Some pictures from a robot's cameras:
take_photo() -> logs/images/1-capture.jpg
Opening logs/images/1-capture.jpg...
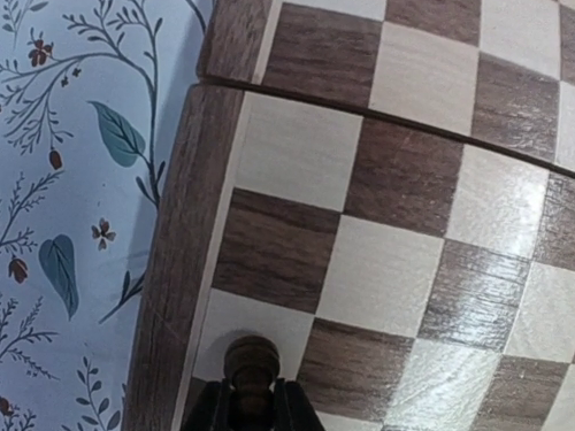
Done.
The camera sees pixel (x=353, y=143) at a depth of 10.6 centimeters.
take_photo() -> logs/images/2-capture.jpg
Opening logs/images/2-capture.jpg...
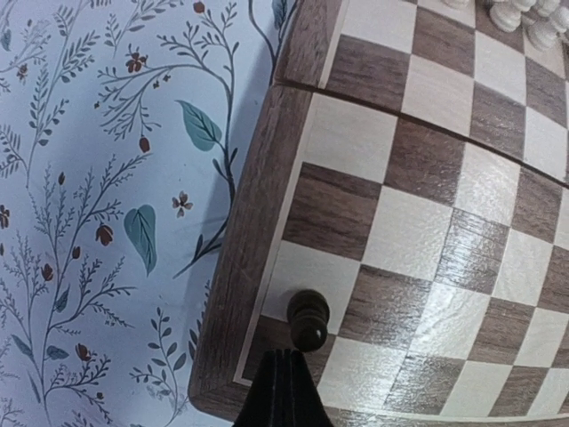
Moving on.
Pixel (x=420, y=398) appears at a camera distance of 10.5 centimeters.
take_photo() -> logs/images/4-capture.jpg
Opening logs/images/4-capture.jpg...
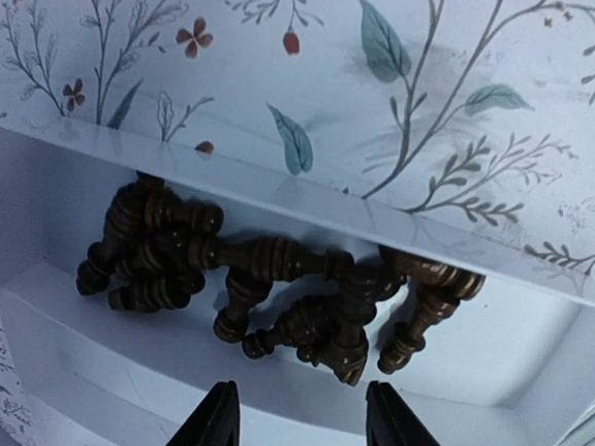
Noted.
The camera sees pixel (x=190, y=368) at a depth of 12.8 centimeters.
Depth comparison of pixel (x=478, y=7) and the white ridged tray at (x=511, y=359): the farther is the white ridged tray at (x=511, y=359).
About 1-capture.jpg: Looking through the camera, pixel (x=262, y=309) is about 10.9 centimeters away.
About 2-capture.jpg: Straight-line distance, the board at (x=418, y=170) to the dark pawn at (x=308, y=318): 6.7 centimeters.
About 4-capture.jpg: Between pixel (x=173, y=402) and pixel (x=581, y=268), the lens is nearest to pixel (x=581, y=268).
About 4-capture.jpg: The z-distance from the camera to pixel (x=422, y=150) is 11.3 centimeters.
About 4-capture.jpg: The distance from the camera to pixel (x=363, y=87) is 11.0 centimeters.
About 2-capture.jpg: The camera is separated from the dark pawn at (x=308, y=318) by 9.1 centimeters.
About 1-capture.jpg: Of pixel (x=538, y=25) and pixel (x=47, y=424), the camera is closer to pixel (x=538, y=25).
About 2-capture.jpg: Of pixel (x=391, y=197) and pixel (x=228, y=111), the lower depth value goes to pixel (x=391, y=197).
